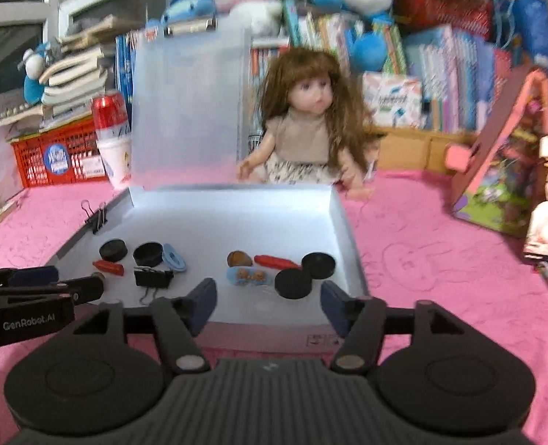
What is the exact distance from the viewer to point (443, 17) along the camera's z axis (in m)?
0.357

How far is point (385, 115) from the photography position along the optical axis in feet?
1.471

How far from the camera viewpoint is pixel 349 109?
38.3 centimetres

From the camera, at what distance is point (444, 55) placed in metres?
0.381

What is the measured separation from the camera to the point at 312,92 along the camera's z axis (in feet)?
1.172

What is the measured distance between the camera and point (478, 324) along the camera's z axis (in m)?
0.182

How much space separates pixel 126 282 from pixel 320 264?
19.1 centimetres

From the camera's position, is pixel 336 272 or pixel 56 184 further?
pixel 56 184

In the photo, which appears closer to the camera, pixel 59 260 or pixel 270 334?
pixel 270 334

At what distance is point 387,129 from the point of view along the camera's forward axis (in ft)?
1.482

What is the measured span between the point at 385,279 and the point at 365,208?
0.147m

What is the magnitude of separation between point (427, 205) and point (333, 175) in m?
0.157

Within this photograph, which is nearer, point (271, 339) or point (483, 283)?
point (271, 339)

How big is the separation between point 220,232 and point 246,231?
0.030 m

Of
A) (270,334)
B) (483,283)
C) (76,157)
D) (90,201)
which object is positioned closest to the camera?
(270,334)

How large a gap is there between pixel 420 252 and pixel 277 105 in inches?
11.40

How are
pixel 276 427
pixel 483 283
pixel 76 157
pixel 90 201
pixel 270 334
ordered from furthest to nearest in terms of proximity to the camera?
pixel 76 157 → pixel 90 201 → pixel 483 283 → pixel 270 334 → pixel 276 427

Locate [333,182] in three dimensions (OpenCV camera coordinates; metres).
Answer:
(0.094, -0.063, 0.420)

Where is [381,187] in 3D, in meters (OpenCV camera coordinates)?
(0.181, -0.059, 0.433)

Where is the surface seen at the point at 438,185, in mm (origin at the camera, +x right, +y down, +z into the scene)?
(307, -68, 440)

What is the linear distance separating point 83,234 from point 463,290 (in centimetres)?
42.6

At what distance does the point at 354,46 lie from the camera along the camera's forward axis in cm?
41.1

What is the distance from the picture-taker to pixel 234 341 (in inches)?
6.88
